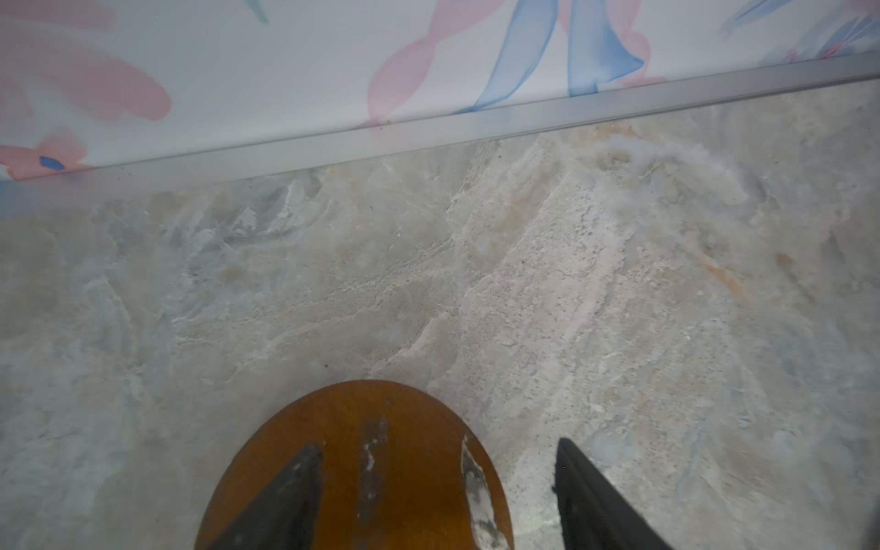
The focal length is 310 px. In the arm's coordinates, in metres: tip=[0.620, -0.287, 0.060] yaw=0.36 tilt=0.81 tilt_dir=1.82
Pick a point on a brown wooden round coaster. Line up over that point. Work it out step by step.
Brown wooden round coaster: at (371, 476)
Going straight down, the gripper lands at: (425, 439)
Offset right in the picture ≈ -0.021 m
Offset up in the picture ≈ -0.009 m
Picture right, in the arm's axes = (cos(yaw), sin(yaw)) = (cos(0.36), sin(0.36)) = (0.936, 0.352)
Picture up, in the arm's axes = (-sin(yaw), cos(yaw)) = (-0.352, 0.936)
Move = offset right · picture right + offset up · picture up = -0.021 · (0.936, 0.352) + (-0.009) · (-0.352, 0.936) = (-0.016, -0.016) m
Target = tip + move = (0.620, -0.287) + (-0.016, -0.016) = (0.604, -0.303) m
Distance to move = √((-0.016)² + (-0.016)²) = 0.023 m
Lined up before moving (within 0.02 m)? 0.023 ≥ 0.02, so no
